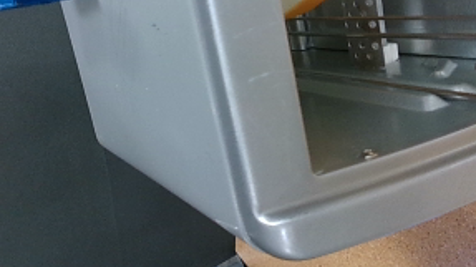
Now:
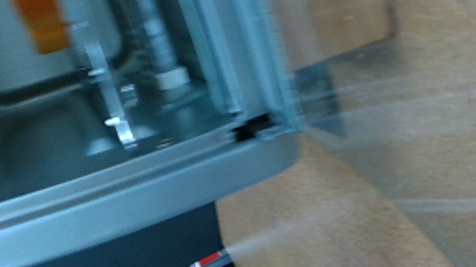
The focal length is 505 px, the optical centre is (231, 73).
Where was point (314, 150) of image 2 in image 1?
hidden
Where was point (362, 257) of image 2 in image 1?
out of view
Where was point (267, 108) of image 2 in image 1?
out of view
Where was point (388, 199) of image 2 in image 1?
out of view
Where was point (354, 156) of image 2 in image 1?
out of view
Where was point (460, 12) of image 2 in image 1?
out of view
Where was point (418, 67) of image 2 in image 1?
out of view
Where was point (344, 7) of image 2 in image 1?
out of view
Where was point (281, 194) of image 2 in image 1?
hidden
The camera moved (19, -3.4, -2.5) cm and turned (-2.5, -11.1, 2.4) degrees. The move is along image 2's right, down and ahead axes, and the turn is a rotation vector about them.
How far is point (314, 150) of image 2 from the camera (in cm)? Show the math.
Same point in image 1: hidden, so can't triangulate
Depth by eye ≈ 37.3 cm
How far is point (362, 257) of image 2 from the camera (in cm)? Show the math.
Same point in image 1: out of view, so can't triangulate
Depth by eye ≈ 35.9 cm
